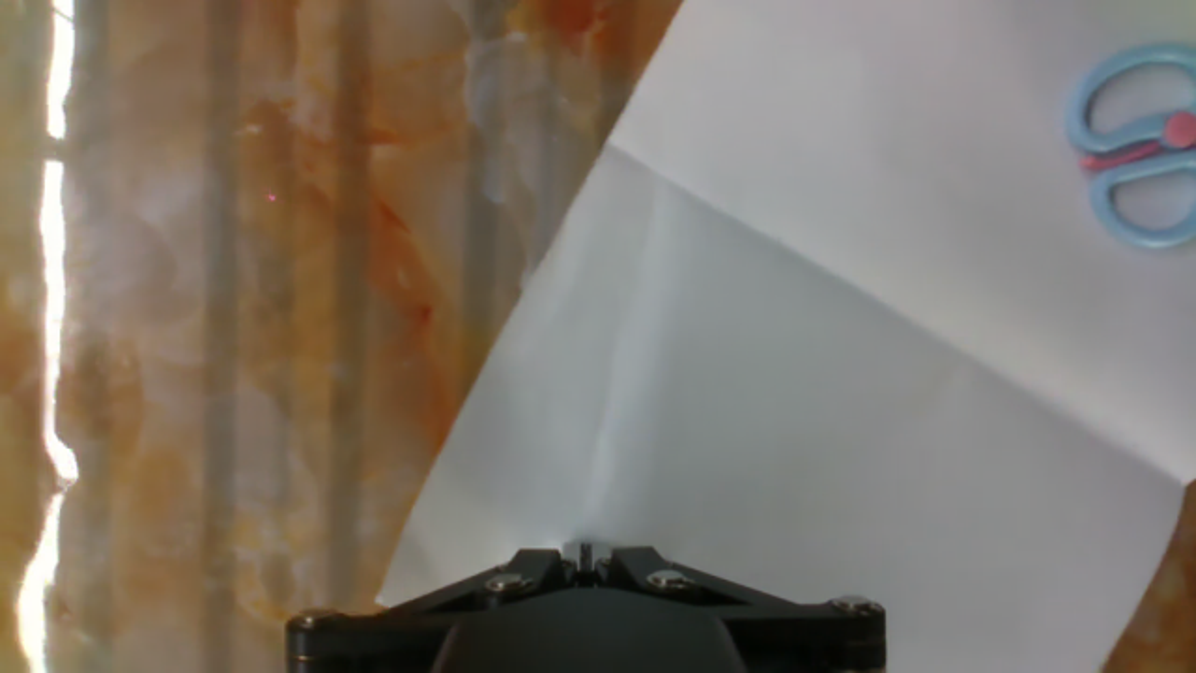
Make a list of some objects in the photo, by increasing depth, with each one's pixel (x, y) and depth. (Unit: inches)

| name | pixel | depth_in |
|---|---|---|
| blue scissors | [1153, 144] | 9.8 |
| white paper sheet | [836, 303] | 10.2 |

